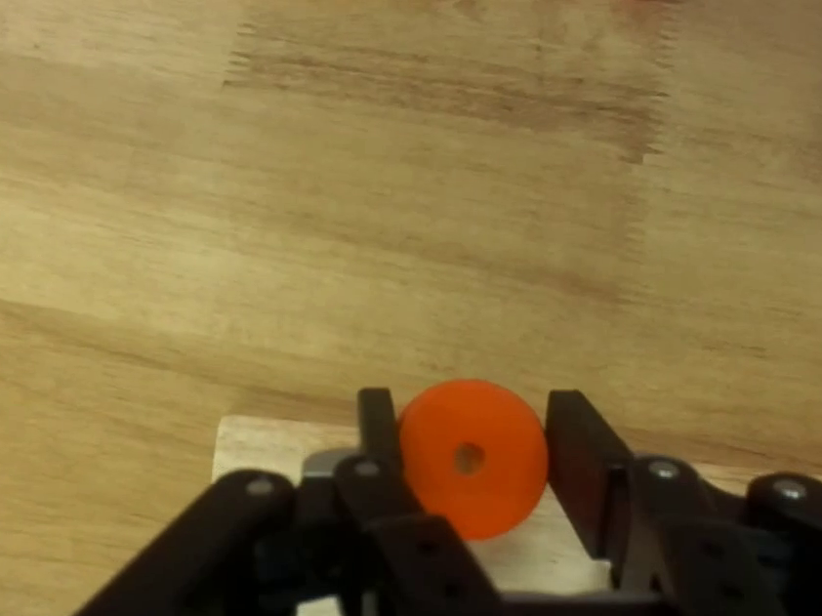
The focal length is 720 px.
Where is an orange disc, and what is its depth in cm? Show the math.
Pixel: (469, 426)
Edges: (464, 379), (485, 538)
Span in the image = sqrt((485 - 464)**2 + (538 - 379)**2) = 160 px
Physical span ~ 3.7 cm
Distance from the camera = focal length * physical span / span in the image = 720 * 3.7 / 160 = 16.6 cm
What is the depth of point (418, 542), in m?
0.098
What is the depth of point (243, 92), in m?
0.221
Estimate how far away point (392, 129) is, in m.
0.219
